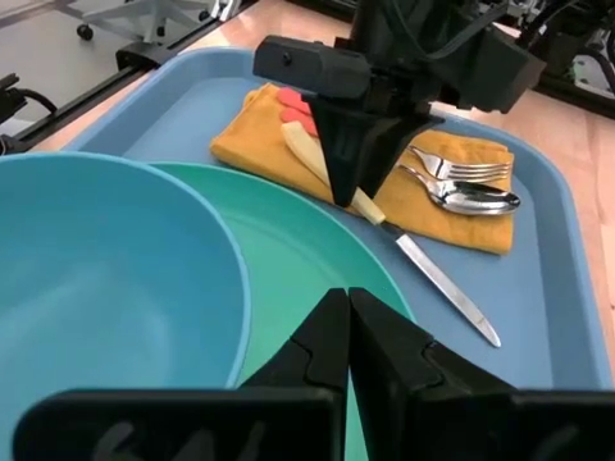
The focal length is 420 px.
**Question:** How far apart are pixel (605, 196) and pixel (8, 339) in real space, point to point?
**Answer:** 46.3 cm

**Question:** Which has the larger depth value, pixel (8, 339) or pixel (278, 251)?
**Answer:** Pixel (278, 251)

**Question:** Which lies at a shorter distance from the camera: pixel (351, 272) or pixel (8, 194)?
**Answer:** Pixel (8, 194)

